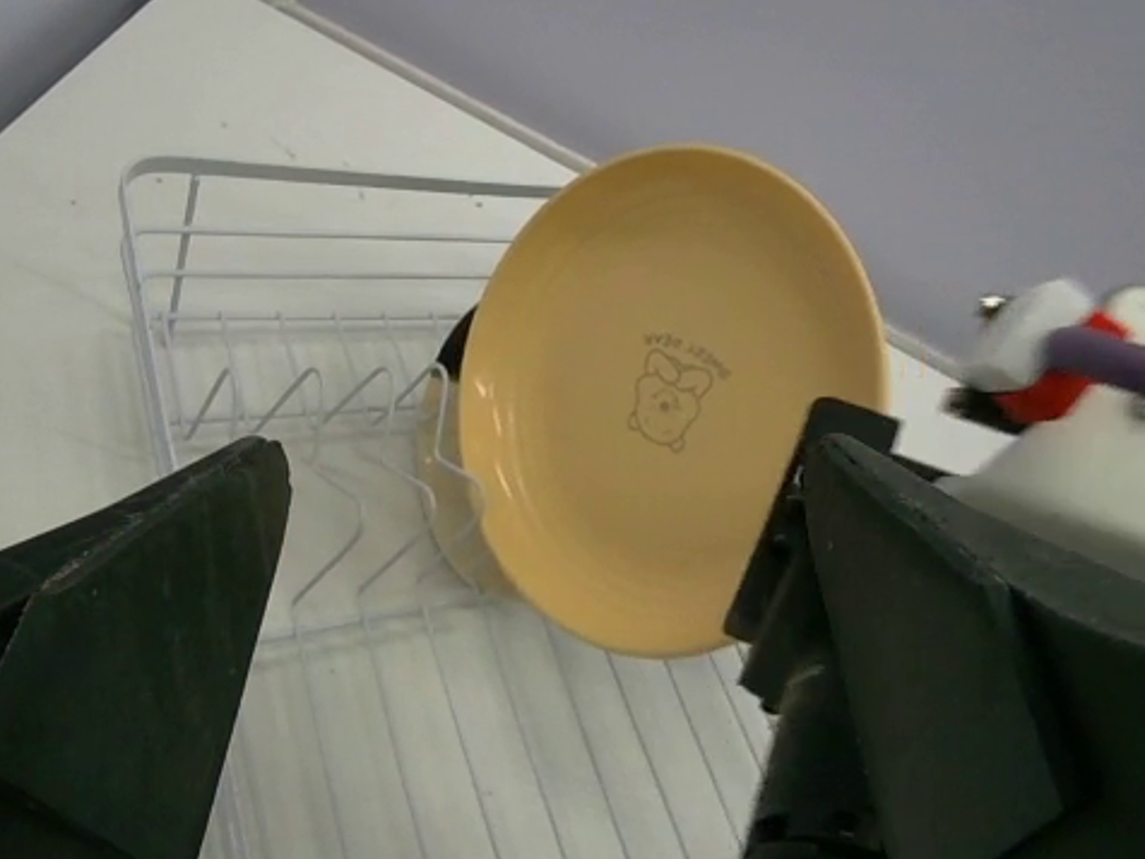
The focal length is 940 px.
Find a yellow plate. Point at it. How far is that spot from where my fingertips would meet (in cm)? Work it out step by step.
Where the fingertips would meet: at (544, 455), depth ≈ 14.9 cm
Yellow plate: at (674, 400), depth ≈ 37.3 cm
Ahead = object depth − fingertip depth = 37.3 − 14.9 = 22.4 cm
Right of the fingertips ≈ 4.3 cm
Down from the fingertips ≈ 0.3 cm
Total distance = √(ahead² + right² + down²) = √(22.4² + 4.3² + 0.3²) = 22.8 cm
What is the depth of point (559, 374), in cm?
40.1
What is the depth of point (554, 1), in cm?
67.4
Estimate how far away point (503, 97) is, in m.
0.737
